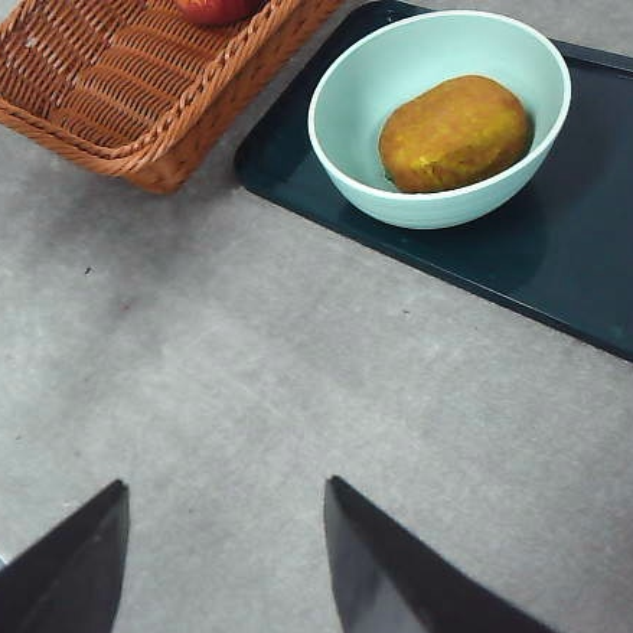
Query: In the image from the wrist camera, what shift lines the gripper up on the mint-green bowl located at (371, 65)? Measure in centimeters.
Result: That's 7.9 cm to the right and 8.5 cm up.
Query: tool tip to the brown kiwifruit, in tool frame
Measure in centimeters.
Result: About 11.1 cm to the right, 5.3 cm up and 22.6 cm forward.
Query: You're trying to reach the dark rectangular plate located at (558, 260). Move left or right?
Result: That's right.
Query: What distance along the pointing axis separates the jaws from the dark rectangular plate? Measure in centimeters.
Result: About 20.6 cm along the axis.
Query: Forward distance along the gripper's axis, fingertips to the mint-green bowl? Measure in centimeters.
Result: The mint-green bowl: 27.8 cm.
